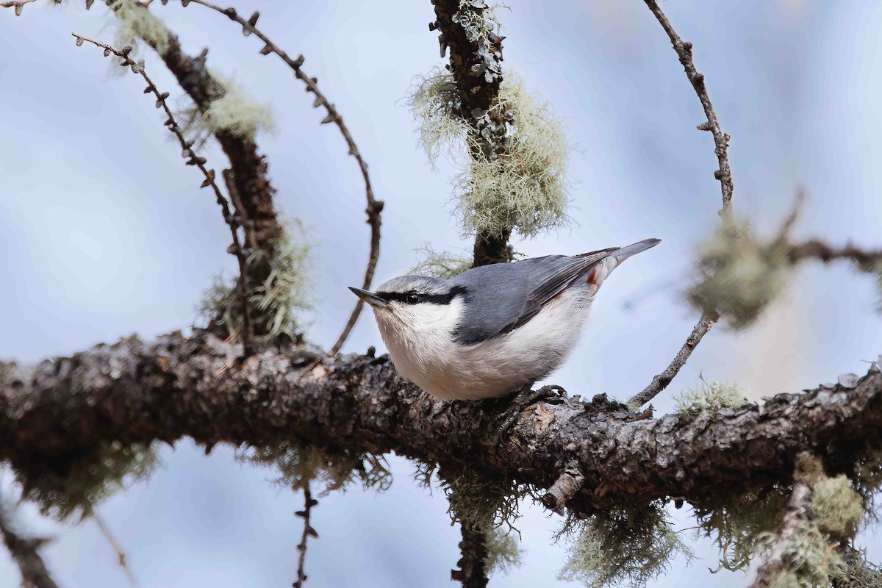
Query: Along the viewing direction, how far away is the thin curved twig at (189, 162)? Reply in plain English.
Result: I'd say 422 millimetres.
Query: For this image, determine the depth of the bird. Reply in plain English.
Result: 439 millimetres, roughly.
Query: So how far away from us is the beard lichen at (501, 175) in this picture? Reply in plain English.
Result: The depth is 469 millimetres.
